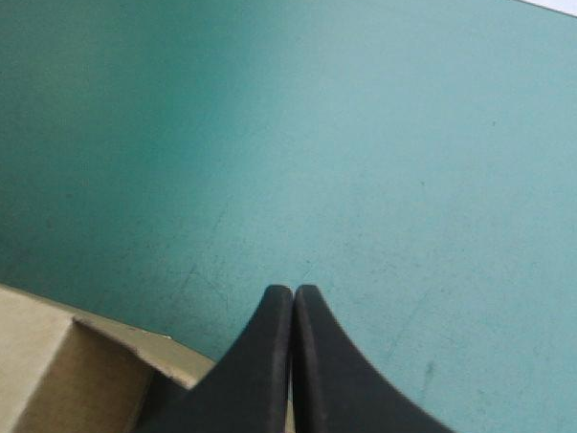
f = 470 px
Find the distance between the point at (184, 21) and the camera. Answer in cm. 41.6
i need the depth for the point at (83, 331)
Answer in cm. 19.8
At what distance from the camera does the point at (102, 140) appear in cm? 38.5
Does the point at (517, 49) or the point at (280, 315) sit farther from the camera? point at (517, 49)
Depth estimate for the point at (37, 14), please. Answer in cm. 40.9
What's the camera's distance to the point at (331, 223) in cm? 37.7
